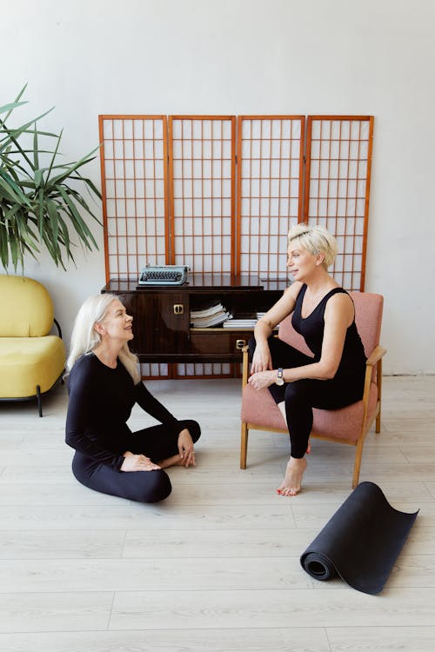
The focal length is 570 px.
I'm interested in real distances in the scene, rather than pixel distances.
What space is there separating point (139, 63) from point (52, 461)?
252 cm

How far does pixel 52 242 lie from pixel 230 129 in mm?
1380

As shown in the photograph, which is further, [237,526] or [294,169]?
[294,169]

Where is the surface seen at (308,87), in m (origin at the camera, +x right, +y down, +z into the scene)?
(0.60, -1.57, 3.72)

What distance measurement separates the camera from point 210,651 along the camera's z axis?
172 centimetres

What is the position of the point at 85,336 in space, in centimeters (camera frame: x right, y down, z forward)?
(-56, 5, 244)

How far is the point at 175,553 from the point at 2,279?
2373 millimetres

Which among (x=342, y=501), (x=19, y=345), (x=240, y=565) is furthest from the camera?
(x=19, y=345)

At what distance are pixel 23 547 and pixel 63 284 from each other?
2.15 metres

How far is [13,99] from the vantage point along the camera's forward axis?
3682 millimetres

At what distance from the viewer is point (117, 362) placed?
2.59m

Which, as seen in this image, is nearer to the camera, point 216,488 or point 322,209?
point 216,488

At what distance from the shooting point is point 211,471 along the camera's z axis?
2795 mm

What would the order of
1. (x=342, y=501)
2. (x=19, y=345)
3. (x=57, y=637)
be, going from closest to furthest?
(x=57, y=637) → (x=342, y=501) → (x=19, y=345)

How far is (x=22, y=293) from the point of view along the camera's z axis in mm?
3760

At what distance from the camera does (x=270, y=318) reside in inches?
113

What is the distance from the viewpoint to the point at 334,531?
210 centimetres

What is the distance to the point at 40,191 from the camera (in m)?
3.38

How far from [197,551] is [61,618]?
0.56 meters

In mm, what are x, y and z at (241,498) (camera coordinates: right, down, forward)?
(108, 776, 2555)

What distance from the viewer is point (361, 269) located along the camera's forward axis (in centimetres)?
399

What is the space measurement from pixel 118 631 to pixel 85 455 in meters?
0.84

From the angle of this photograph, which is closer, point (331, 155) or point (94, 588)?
point (94, 588)
